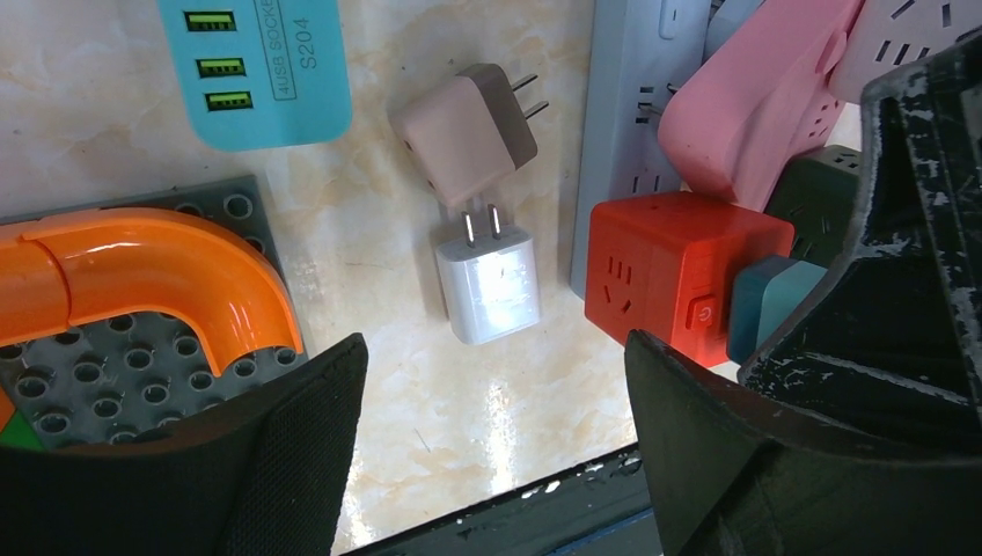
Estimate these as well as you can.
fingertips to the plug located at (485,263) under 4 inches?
Yes

